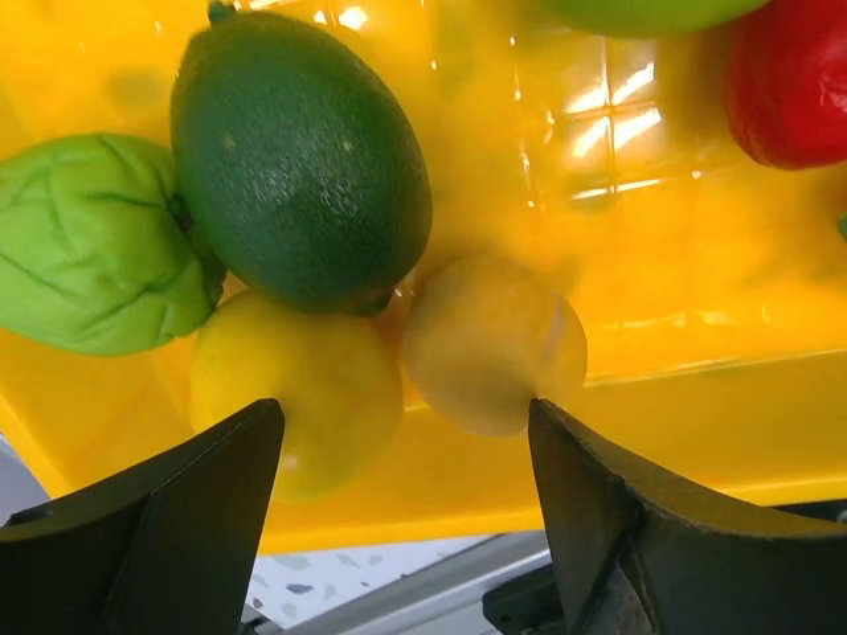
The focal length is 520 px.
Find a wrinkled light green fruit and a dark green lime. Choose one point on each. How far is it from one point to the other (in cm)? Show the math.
Wrinkled light green fruit: pixel (86, 245), depth ≈ 13.4 cm
Dark green lime: pixel (302, 159), depth ≈ 12.0 cm
Difference across the image ≈ 6.3 cm
Depth difference = 13.4 - 12.0 = 1.4 cm
Distance = √(difference across the image² + depth difference²) = √(6.3² + 1.4²) = 6.5 cm
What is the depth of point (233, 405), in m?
0.154
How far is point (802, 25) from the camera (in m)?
0.116
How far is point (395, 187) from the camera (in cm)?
13.4
